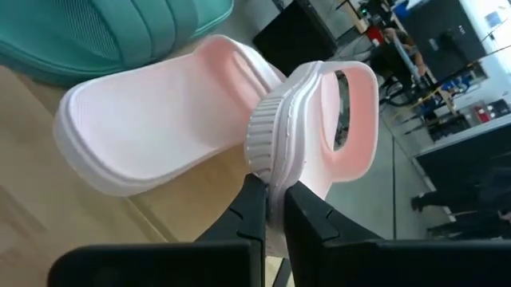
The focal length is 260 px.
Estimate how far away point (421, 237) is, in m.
3.562
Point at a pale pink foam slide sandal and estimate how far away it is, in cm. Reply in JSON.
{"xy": [152, 118], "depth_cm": 16.7}
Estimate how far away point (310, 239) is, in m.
0.066
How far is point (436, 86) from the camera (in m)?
2.371
